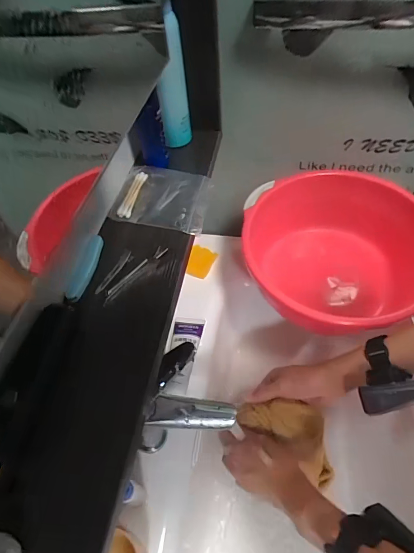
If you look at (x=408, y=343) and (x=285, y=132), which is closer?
(x=408, y=343)

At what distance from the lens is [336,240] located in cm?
63.0

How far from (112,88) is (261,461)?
1.946 ft

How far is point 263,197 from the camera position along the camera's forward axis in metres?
0.590

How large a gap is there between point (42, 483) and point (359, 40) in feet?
1.970

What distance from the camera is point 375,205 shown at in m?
0.612

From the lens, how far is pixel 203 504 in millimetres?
550

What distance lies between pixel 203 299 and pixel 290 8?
0.470 m

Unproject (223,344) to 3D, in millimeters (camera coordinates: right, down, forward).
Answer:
(32, 137, 689)

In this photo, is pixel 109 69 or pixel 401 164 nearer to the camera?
pixel 109 69

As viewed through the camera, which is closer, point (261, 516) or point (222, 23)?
point (261, 516)

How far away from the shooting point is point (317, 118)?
0.559 m

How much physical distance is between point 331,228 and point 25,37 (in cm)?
56.6

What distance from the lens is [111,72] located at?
520mm

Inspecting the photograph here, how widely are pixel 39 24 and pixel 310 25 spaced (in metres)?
0.361

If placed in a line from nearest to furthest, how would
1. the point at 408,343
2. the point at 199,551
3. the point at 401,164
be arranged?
1. the point at 408,343
2. the point at 199,551
3. the point at 401,164

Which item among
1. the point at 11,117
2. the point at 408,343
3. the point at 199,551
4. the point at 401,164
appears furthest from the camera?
the point at 11,117

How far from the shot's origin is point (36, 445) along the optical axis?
277mm

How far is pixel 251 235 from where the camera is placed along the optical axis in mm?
607

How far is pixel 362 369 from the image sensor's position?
0.435 meters

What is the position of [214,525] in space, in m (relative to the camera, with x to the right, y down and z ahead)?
(0.011, 0.389, 0.534)

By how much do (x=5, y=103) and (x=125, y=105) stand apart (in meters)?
0.241

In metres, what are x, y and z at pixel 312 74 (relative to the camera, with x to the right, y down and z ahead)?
(0.158, -0.301, 0.510)
